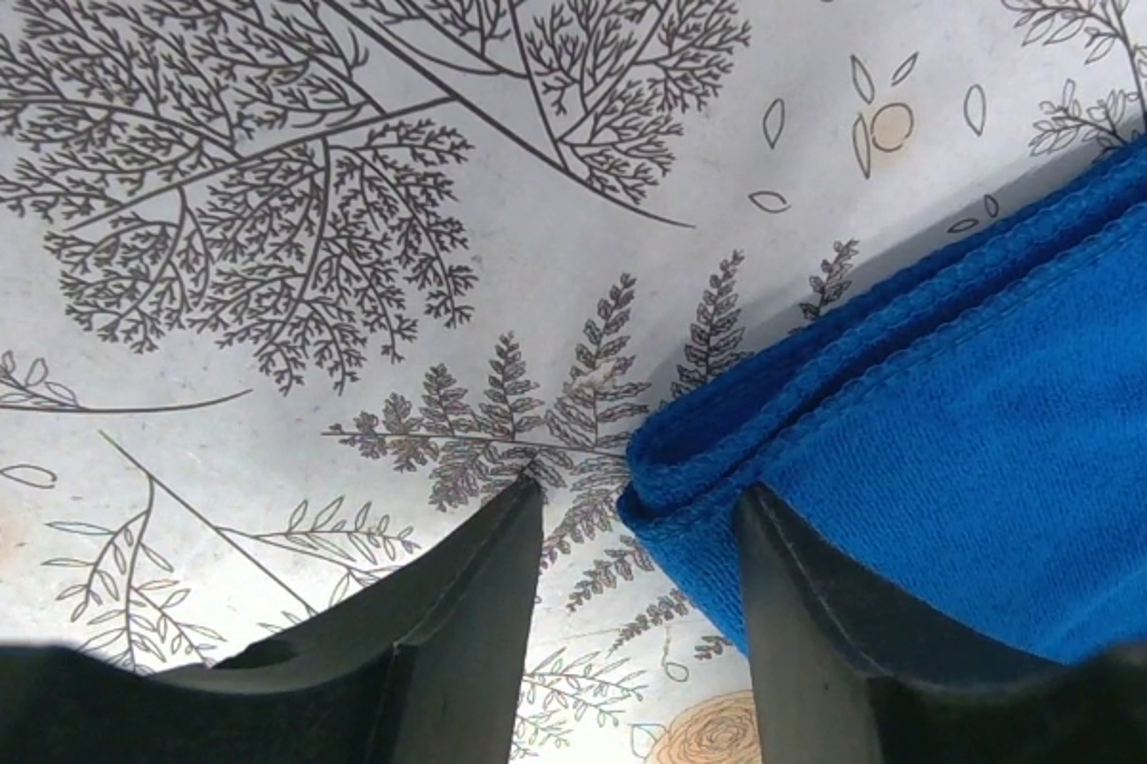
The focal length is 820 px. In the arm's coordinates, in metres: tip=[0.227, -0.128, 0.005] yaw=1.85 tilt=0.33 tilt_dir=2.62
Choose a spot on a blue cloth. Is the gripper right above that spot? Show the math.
Blue cloth: pixel (1115, 417)
Spot straight below the gripper: (635, 499)
Gap right in the image ≈ 0.093 m
Gap up in the image ≈ 0.007 m
Image right, in the arm's axes = (cos(yaw), sin(yaw)) = (cos(1.85), sin(1.85)) = (-0.276, 0.961)
Image up, in the arm's axes = (-sin(yaw), cos(yaw)) = (-0.961, -0.276)
Move = gap right * image right + gap up * image up = 0.093 * (-0.276, 0.961) + 0.007 * (-0.961, -0.276) = (-0.032, 0.087) m
New position = tip + move = (0.227, -0.128) + (-0.032, 0.087) = (0.195, -0.041) m
Length of the move = sqrt((-0.032)^2 + 0.087^2) = 0.093 m
Lined up (within 0.02 m)? 0.093 >= 0.02, so no
